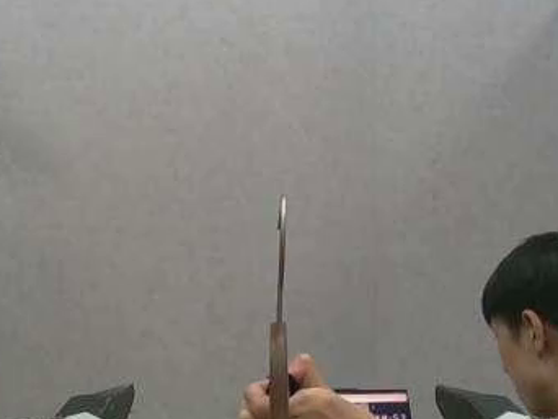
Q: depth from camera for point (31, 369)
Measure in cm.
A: 162.1 centimetres
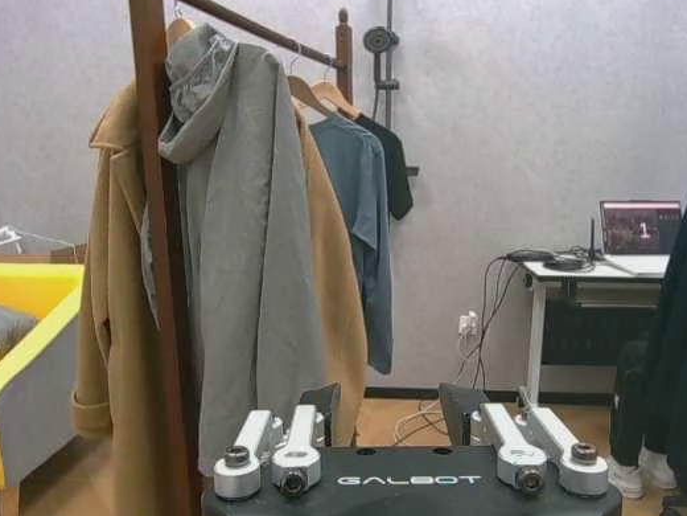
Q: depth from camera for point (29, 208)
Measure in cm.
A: 264.3 centimetres
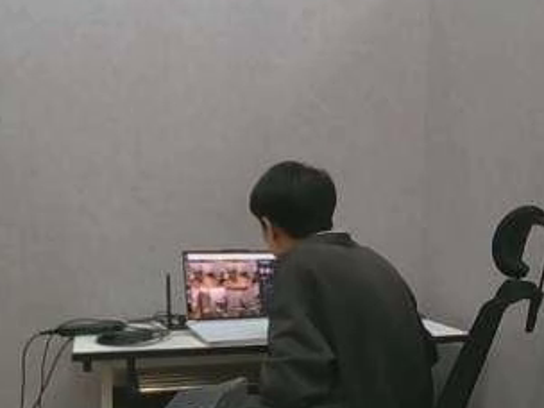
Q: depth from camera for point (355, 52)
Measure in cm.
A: 269.2 centimetres
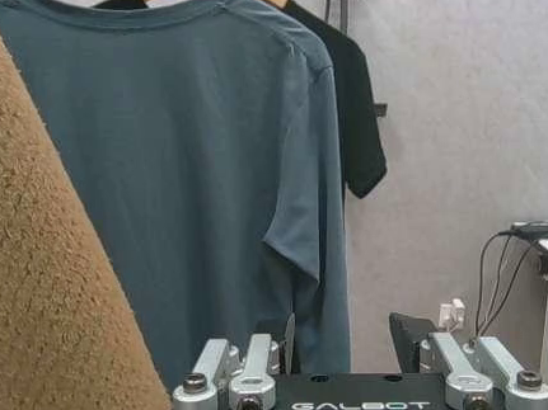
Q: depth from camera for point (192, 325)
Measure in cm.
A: 60.4 centimetres
